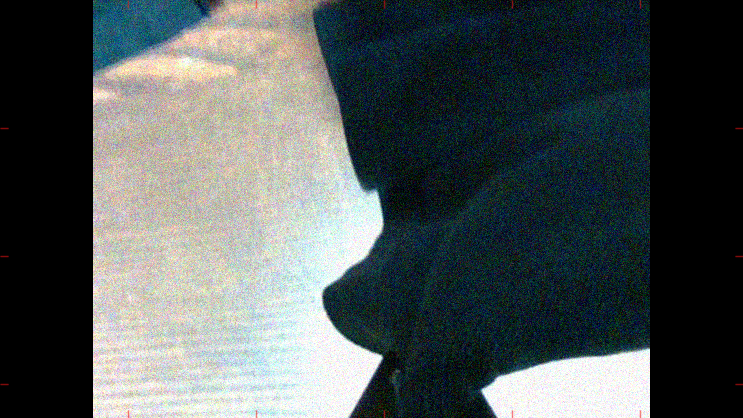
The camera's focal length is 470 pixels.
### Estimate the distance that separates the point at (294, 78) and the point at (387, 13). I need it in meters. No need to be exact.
0.05 metres.

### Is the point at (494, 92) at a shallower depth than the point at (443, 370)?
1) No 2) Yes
1

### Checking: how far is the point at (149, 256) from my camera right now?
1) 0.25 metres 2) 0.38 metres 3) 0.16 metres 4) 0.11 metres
1

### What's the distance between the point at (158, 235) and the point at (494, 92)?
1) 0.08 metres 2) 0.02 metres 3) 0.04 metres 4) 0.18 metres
4

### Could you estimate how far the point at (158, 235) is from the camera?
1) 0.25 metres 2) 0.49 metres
1

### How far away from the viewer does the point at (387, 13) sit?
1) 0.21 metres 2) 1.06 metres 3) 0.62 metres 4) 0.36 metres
1

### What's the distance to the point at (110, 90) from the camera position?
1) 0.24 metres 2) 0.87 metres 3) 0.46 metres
1

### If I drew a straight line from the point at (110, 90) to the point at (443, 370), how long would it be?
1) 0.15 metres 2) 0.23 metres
2

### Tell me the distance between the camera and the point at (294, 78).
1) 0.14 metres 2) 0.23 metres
2

